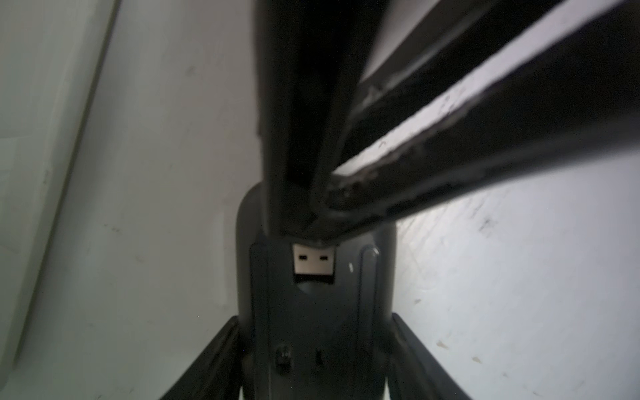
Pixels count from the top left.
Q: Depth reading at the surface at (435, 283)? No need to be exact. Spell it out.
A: Ninety millimetres.
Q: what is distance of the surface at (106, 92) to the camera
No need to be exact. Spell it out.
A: Eighty-four millimetres.
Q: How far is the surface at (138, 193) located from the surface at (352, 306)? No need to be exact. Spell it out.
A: Ninety-three millimetres.
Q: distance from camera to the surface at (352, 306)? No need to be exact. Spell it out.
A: Seventy-four millimetres.
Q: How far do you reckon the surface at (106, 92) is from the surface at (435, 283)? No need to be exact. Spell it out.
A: One hundred forty-four millimetres.
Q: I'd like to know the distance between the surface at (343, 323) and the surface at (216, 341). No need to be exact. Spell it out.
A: Forty-three millimetres.
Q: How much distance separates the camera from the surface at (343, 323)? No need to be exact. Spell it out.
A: Seventy-four millimetres.
